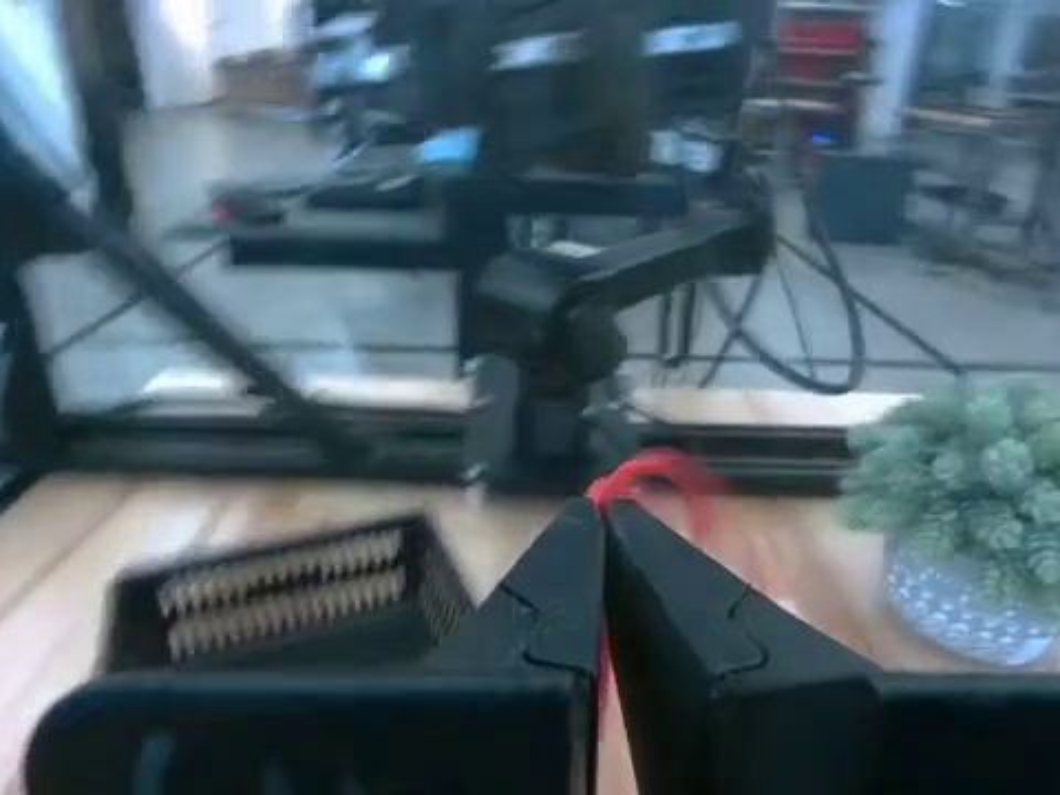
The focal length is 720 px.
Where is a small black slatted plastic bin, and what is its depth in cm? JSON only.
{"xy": [345, 599], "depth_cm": 38.2}
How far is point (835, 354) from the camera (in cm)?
284.8
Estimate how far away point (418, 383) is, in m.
0.650
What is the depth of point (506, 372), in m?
0.620
